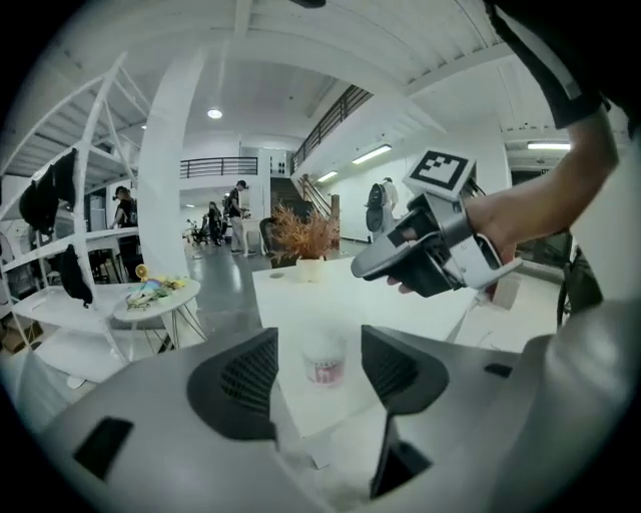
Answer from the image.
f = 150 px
Along the viewing direction, how far away is point column 245, row 241? Reply in plain English.
I'd estimate 8.7 ft.
Along the viewing direction, how far away is point column 209, row 137? Reply in plain English.
I'd estimate 12.7 ft.
Along the viewing direction, how far away is point column 362, row 318? Reply in plain English.
I'd estimate 1.0 ft.
Along the viewing direction, how far away is point column 408, row 325? Reply in plain English.
I'd estimate 0.9 ft.
Along the viewing direction, how far away is point column 240, row 182? Reply in plain English.
I'd estimate 8.9 ft.
Along the viewing direction, how far away is point column 313, row 220? Reply in plain English.
I'd estimate 1.5 ft.
